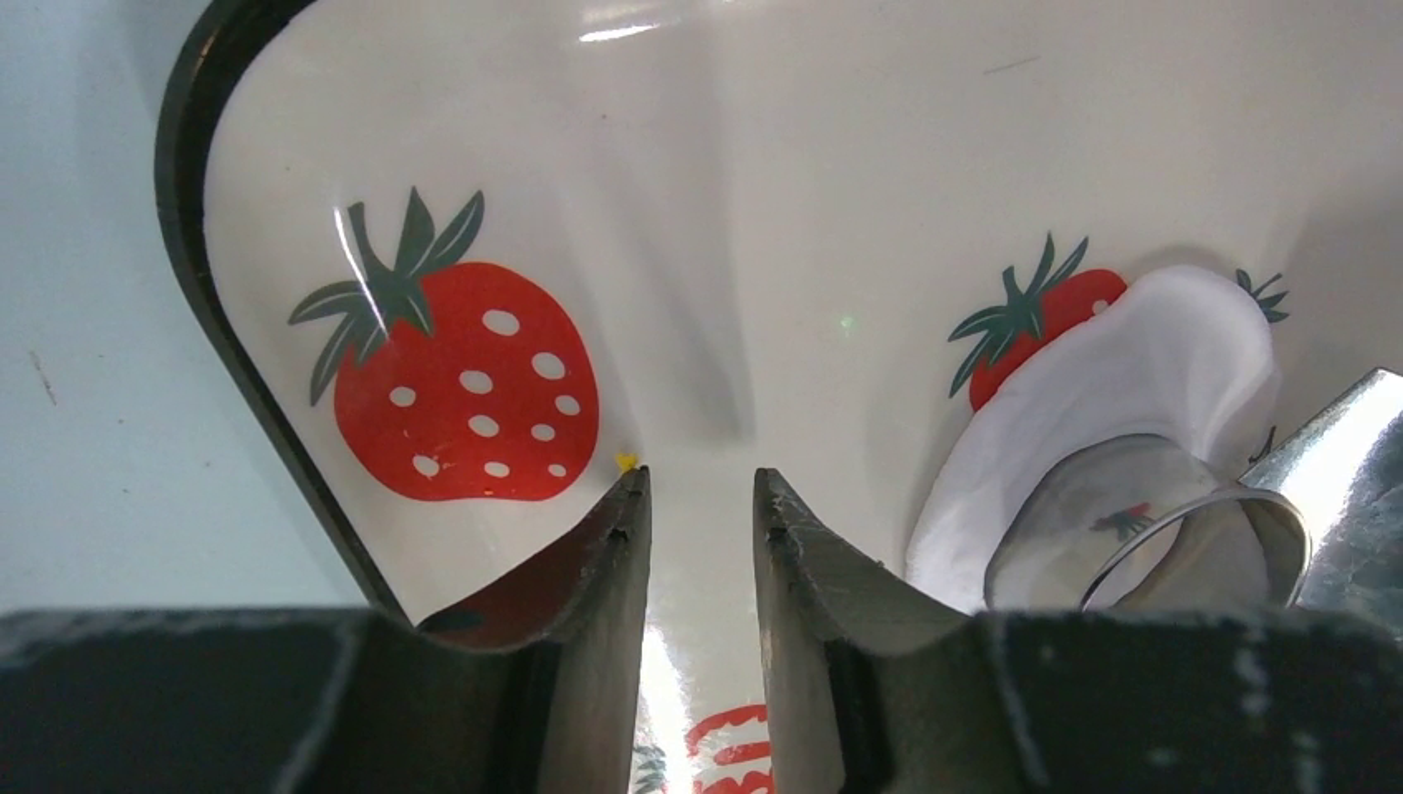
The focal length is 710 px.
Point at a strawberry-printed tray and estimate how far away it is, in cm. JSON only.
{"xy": [689, 235], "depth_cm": 13.4}
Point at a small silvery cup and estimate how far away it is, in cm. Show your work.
Location: (1142, 533)
Endpoints: (1013, 521), (1301, 523)
Size in pixels = √((1301 − 1013)² + (523 − 521)²) = 288 px
Actual size ≈ 6.7 cm
Depth = focal length × actual size ÷ size in pixels = 710 × 6.7 ÷ 288 = 16.5 cm
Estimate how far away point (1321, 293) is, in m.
0.184
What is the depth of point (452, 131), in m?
0.116
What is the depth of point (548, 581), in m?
0.088
